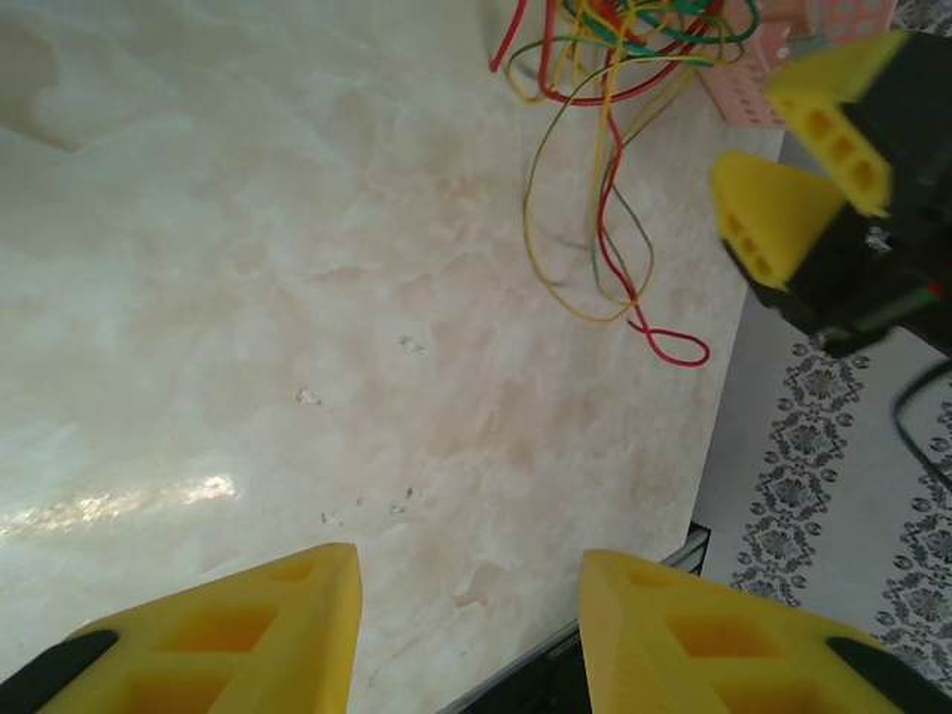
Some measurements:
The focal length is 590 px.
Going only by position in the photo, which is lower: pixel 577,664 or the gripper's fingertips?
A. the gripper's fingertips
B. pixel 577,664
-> B
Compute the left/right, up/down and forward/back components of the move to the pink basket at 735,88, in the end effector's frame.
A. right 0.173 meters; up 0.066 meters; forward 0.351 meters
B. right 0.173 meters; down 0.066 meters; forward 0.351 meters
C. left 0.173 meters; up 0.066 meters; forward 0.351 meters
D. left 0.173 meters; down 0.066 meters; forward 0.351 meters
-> A
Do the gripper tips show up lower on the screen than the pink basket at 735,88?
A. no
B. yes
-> B
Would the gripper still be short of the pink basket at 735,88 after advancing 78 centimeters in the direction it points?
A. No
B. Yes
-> A
